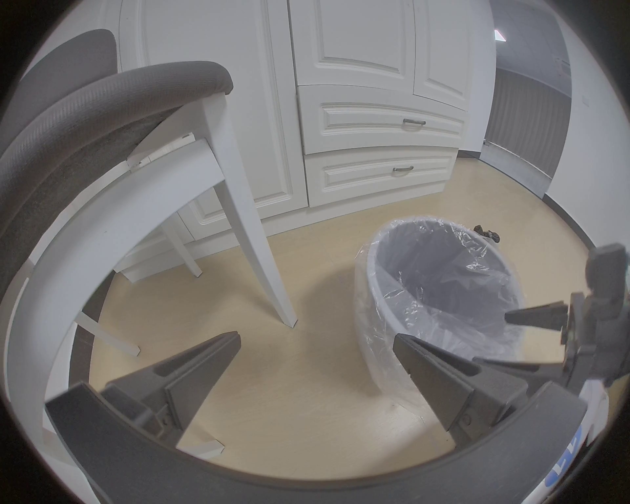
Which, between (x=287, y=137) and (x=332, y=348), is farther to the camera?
(x=287, y=137)

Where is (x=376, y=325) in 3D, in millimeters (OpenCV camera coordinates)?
(63, 74, 159)

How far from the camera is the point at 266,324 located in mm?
386

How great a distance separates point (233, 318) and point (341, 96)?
2.107ft

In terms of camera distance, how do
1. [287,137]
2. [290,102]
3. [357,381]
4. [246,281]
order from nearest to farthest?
1. [357,381]
2. [290,102]
3. [287,137]
4. [246,281]

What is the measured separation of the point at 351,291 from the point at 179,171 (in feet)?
1.399

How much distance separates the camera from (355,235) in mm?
583

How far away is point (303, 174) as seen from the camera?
1.575ft

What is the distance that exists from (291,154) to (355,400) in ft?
1.972

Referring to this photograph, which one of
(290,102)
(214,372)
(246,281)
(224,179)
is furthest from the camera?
(246,281)

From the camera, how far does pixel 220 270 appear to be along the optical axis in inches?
20.10

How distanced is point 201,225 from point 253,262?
38.8cm

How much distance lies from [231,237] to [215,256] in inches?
3.68

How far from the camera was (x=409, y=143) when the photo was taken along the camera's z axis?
1.623 ft

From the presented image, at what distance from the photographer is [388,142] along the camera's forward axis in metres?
0.475

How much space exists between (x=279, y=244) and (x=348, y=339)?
1.217 ft

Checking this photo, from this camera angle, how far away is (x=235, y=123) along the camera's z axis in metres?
0.321

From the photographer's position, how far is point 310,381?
295 millimetres

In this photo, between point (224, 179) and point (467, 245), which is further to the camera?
point (467, 245)

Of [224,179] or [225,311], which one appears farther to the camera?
[225,311]

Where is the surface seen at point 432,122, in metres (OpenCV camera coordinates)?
(0.436, -0.485, 0.452)

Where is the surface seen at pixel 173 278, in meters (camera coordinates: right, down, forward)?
(-0.501, 0.093, 0.491)

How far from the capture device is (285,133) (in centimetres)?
38.1
